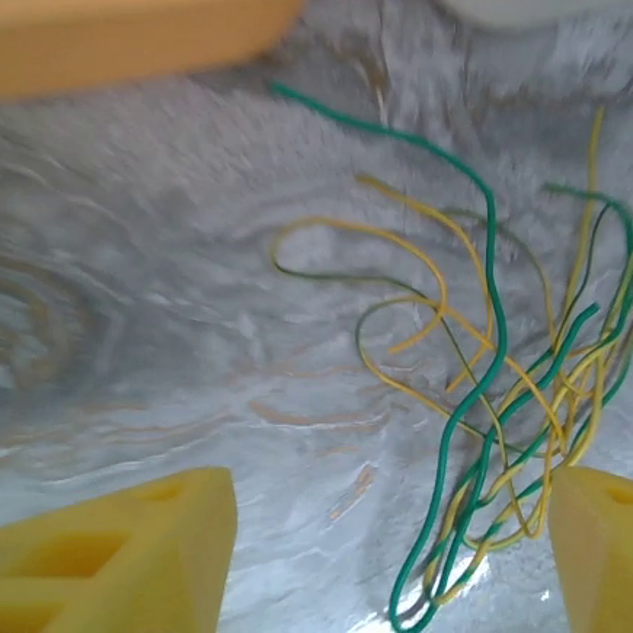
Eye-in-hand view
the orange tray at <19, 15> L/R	Left.
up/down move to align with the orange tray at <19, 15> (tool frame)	Up by 7.2 cm.
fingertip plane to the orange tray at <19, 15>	7.6 cm.
